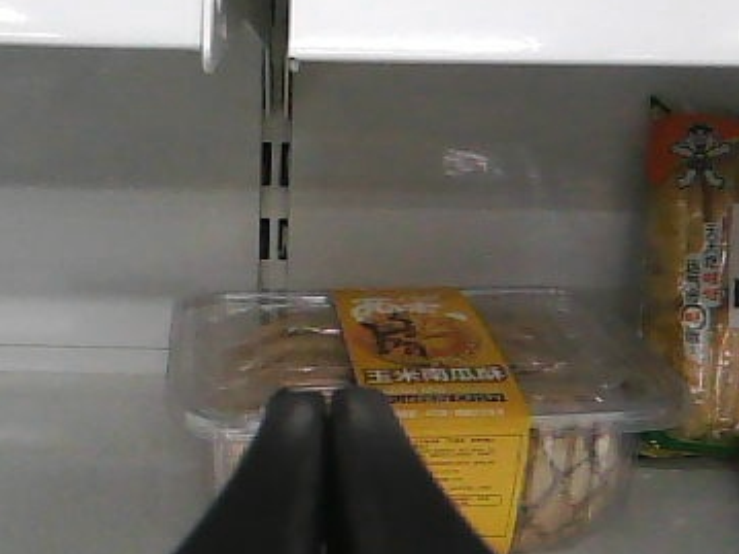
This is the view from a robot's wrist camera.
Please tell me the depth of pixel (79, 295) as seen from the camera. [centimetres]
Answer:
About 64.2 cm.
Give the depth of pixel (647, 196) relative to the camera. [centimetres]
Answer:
About 63.2 cm.
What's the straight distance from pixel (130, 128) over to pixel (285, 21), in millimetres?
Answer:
About 392 mm.
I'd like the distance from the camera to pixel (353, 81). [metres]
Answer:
About 0.602 m.
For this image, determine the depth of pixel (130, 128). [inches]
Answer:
About 23.9 in.
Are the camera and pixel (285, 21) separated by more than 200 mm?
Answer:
Yes.
